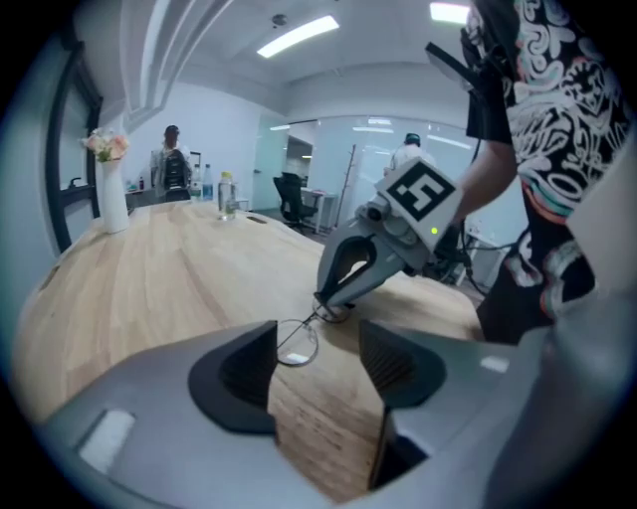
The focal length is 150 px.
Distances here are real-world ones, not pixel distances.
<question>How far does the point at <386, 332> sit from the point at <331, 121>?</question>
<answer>394.7 centimeters.</answer>
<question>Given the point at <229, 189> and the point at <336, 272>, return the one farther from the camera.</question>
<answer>The point at <229, 189>.</answer>
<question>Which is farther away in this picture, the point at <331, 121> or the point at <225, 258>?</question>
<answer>The point at <331, 121>.</answer>
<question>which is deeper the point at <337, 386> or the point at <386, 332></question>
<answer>The point at <337, 386>.</answer>
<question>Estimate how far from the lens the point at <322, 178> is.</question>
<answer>316.8 centimeters.</answer>
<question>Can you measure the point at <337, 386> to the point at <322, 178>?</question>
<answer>353.0 centimeters.</answer>
